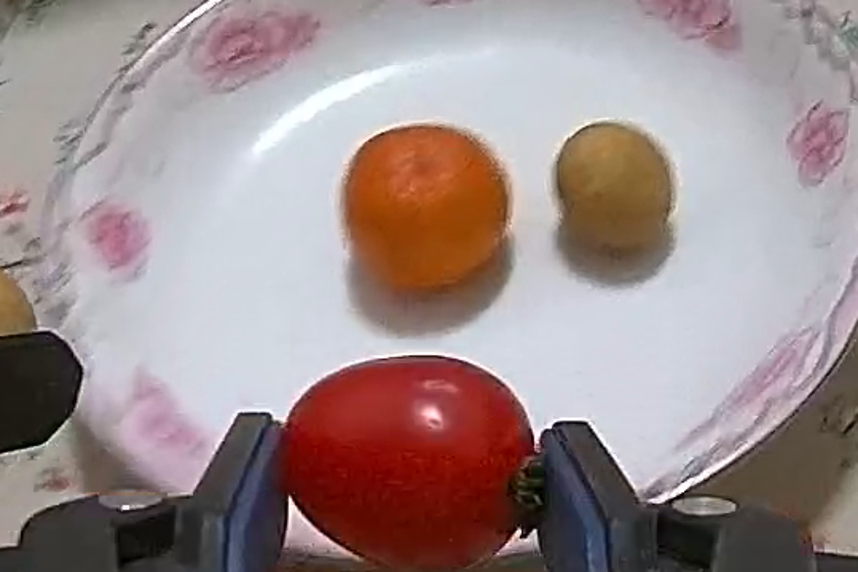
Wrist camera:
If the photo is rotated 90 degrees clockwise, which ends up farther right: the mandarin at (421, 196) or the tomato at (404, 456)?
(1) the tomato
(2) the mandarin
(2) the mandarin

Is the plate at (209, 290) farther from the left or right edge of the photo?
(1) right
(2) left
(1) right

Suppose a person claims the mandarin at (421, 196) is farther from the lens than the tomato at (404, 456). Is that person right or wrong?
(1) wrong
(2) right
(2) right

